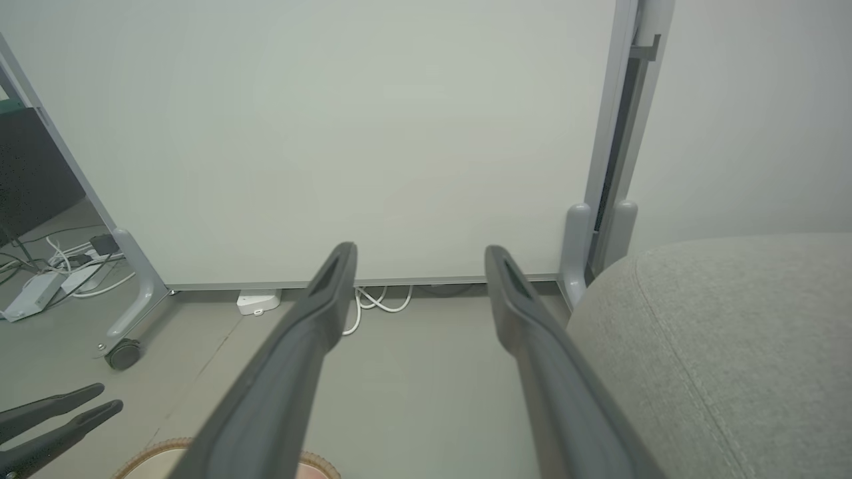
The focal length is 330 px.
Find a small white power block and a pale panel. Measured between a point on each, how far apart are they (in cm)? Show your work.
Small white power block: pixel (259, 303), depth ≈ 77.5 cm
Pale panel: pixel (333, 134), depth ≈ 54.2 cm
Difference across the image ≈ 40.9 cm
Depth difference = 77.5 - 54.2 = 23.3 cm
Distance = √(difference across the image² + depth difference²) = √(40.9² + 23.3²) = 47.1 cm
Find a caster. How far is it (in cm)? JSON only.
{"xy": [124, 353], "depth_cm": 66.7}
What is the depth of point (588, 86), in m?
0.472
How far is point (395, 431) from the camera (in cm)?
52.1
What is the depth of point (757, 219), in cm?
56.6
